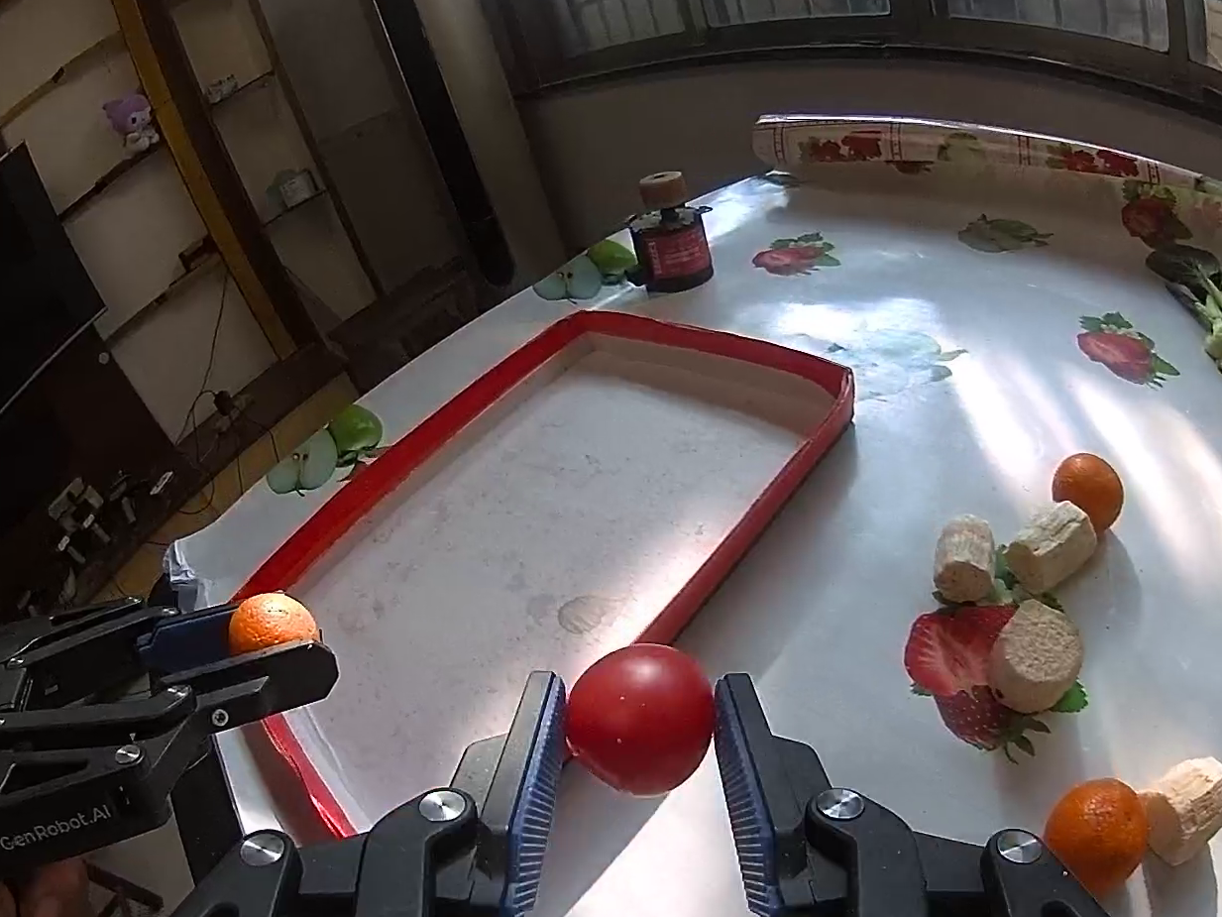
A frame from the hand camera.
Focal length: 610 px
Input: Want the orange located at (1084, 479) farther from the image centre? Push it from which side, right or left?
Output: left
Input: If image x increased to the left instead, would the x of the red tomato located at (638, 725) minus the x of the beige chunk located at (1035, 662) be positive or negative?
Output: positive
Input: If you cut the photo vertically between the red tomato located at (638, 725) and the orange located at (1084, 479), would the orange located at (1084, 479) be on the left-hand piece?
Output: no
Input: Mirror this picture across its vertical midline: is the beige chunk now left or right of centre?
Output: left
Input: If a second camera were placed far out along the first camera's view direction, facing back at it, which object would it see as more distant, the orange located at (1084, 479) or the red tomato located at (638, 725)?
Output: the red tomato
